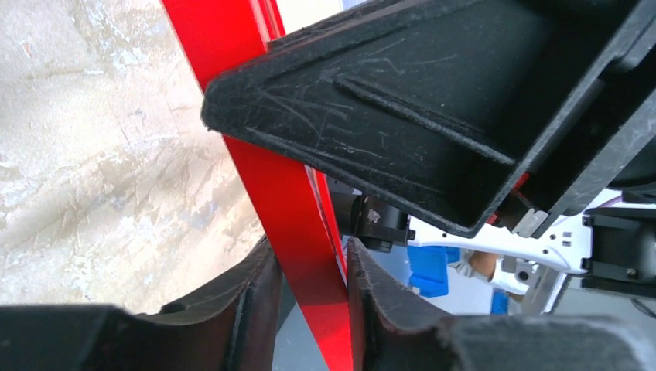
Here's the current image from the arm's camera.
**Question:** Depth estimate for the point at (42, 289), please. Answer in a sentence.
**Answer:** The estimated depth of the point at (42, 289) from the camera is 21.5 cm.

**Question:** Which is nearest the camera out of the point at (510, 18) and the point at (315, 196)? Answer in a sentence.
**Answer:** Of the two, the point at (510, 18) and the point at (315, 196), the one nearest the camera is the point at (510, 18).

**Question:** From the camera, how far is the point at (359, 90)? Answer in a sentence.
**Answer:** The point at (359, 90) is at a depth of 8.1 cm.

**Question:** What's the camera depth reading for the point at (296, 198)? Answer in a sentence.
**Answer:** Seen from the camera, the point at (296, 198) lies at a depth of 10.4 cm.

